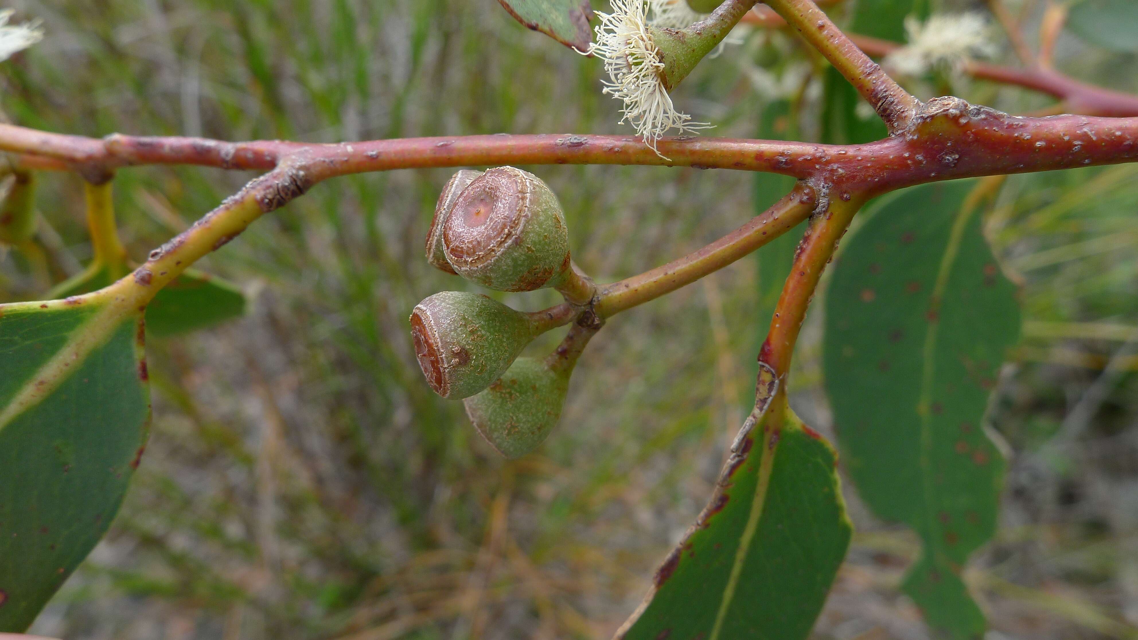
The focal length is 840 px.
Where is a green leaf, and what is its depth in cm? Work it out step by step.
Pixel: (756, 543)
Edge pixels: (692, 637), (824, 441)
Apparent size = sqrt((824 - 692)**2 + (637 - 441)**2) = 236 px
True size ~ 2.5 cm
Depth = focal length * true size / apparent size = 840 * 2.5 / 236 = 8.9 cm
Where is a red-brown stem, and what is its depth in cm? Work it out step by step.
Pixel: (708, 254)
Edge pixels: (596, 313), (815, 200)
Apparent size = sqrt((815 - 596)**2 + (313 - 200)**2) = 246 px
True size ~ 2.0 cm
Depth = focal length * true size / apparent size = 840 * 2.0 / 246 = 6.8 cm
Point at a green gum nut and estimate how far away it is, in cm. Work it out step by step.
Pixel: (508, 232)
Edge pixels: (460, 194), (565, 278)
Apparent size = sqrt((565 - 460)**2 + (278 - 194)**2) = 134 px
True size ~ 1.0 cm
Depth = focal length * true size / apparent size = 840 * 1.0 / 134 = 6.3 cm
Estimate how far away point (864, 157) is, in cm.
6.8
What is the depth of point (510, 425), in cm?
7.3
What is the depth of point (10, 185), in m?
0.094
